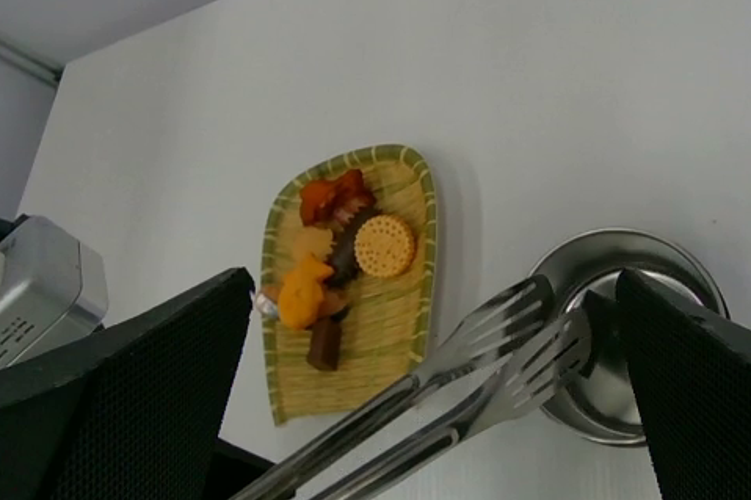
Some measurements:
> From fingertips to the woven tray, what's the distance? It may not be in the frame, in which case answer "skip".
About 0.353 m.
